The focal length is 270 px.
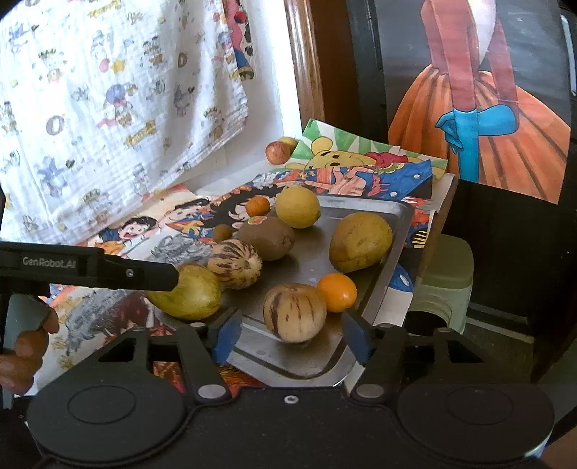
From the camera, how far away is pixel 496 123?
1.734 feet

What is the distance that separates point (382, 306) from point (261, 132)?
61.5cm

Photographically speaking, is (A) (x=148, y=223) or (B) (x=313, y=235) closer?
(B) (x=313, y=235)

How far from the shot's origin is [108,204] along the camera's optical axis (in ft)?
1.320

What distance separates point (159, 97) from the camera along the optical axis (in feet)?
1.339

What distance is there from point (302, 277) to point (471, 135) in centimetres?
70.1

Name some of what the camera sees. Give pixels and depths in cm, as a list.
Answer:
- printed cloth (108, 108): 34.3 cm
- yellow-brown fruit (361, 242): 23.8 cm
- green stool (444, 281): 61.3 cm
- steel tray (382, 285): 22.2 cm

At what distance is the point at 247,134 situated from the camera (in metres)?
0.653

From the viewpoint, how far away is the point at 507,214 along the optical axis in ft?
2.079

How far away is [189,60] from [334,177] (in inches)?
15.98

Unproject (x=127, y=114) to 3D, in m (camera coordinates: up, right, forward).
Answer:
(0.242, -0.295, 0.374)

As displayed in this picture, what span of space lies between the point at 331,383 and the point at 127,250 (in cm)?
37.8

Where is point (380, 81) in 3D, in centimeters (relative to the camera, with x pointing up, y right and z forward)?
(52.0, 27.6, 68.8)

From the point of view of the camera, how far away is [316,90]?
0.616m

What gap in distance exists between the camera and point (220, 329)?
0.101 meters

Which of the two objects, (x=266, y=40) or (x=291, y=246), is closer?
(x=291, y=246)

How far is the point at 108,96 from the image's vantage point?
1.094ft

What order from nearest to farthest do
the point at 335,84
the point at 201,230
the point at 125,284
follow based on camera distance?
the point at 125,284 → the point at 201,230 → the point at 335,84
